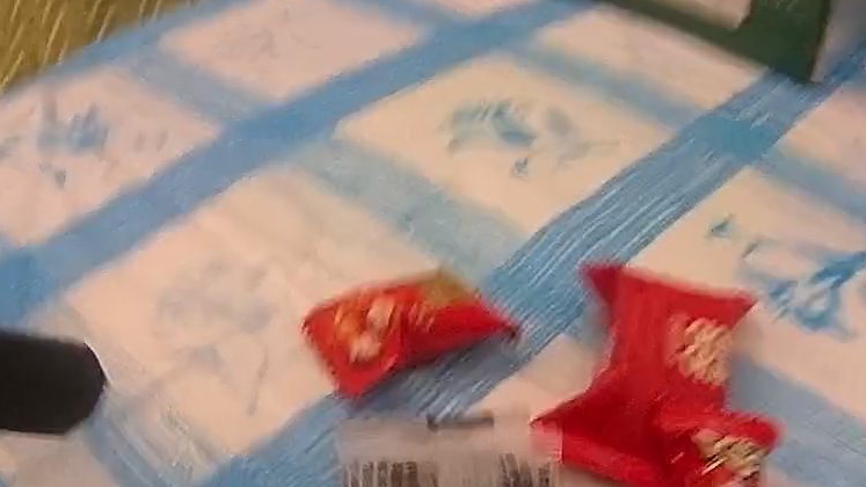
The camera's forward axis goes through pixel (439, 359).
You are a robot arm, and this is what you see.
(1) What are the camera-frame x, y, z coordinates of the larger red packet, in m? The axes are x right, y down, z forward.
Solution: 0.047, 0.002, 0.193
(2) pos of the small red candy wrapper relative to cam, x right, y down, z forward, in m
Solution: -0.011, -0.010, 0.210
